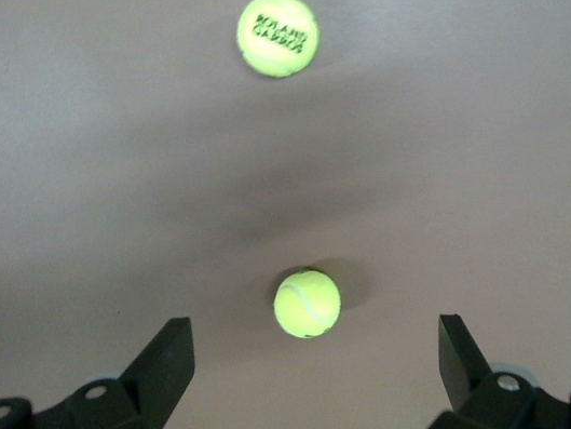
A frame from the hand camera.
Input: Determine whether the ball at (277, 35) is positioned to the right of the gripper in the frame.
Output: no
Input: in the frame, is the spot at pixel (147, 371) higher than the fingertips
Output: no
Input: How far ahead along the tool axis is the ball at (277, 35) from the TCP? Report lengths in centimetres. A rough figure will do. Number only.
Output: 19
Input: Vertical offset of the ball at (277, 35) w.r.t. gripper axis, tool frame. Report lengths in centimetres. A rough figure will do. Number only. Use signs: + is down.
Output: -15
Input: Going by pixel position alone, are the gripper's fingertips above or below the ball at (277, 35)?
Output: below
